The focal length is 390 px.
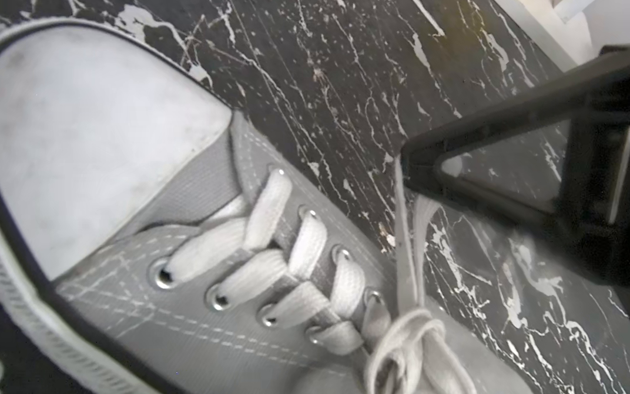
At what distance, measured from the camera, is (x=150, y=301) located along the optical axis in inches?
4.24

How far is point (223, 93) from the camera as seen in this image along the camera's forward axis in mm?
187

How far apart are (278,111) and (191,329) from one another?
0.115 meters

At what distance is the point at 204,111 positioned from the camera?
5.03 inches

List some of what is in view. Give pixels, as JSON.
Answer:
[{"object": "lace", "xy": [405, 339]}]

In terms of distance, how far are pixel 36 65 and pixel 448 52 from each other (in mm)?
278

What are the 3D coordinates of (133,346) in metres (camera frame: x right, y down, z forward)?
(-0.047, 0.037, 0.106)

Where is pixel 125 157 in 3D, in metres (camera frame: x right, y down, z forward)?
(-0.048, -0.009, 0.111)

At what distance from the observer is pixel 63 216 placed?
10.4cm

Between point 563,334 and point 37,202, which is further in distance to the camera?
point 563,334

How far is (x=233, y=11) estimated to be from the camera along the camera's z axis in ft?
0.694

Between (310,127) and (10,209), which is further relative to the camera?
(310,127)

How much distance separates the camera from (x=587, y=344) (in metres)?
0.256

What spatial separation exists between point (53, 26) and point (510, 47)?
0.386 metres

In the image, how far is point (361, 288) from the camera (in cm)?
12.5

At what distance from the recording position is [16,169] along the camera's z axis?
0.104 m

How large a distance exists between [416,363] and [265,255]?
57 mm

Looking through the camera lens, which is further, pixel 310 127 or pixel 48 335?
pixel 310 127
